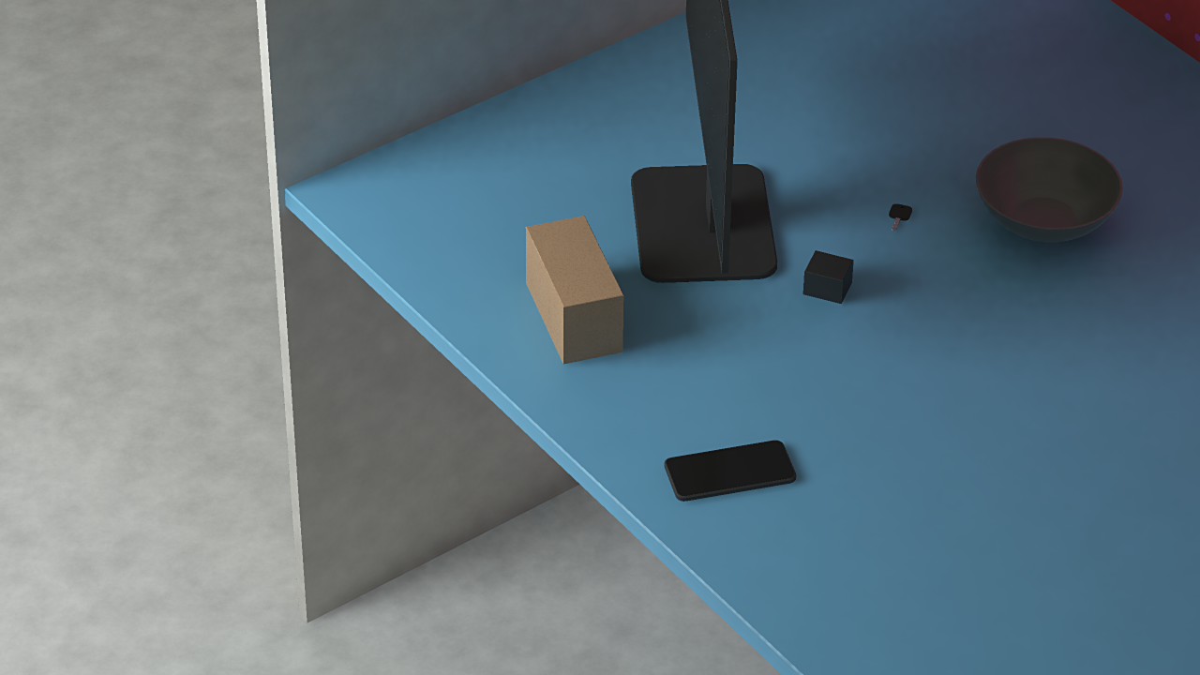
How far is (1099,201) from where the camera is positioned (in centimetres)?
443.0

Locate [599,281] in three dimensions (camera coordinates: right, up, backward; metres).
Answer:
(-0.001, 0.067, -4.197)

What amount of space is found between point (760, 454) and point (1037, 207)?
1.931 ft

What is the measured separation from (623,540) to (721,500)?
1077 mm

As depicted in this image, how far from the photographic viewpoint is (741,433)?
13.565ft

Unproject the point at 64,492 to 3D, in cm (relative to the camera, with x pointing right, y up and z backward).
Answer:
(-79.0, -22.9, -518.2)

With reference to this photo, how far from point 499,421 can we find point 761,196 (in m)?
0.719

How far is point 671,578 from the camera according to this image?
16.598 feet

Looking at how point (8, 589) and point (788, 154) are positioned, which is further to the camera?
point (8, 589)

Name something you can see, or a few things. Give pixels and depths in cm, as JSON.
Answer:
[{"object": "bowl", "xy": [1048, 187], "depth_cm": 447.0}, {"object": "phone", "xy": [729, 471], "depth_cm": 407.5}]

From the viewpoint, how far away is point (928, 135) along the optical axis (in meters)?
4.561

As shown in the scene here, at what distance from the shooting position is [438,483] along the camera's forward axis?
4995 mm

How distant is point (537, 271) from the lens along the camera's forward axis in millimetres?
4258

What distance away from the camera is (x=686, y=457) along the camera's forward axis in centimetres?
409.2

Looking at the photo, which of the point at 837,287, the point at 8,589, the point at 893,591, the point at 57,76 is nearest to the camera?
the point at 893,591

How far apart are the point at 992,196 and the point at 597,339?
1.883ft

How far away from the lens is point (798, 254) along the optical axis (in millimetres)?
4380

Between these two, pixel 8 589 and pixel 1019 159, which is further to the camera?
pixel 8 589
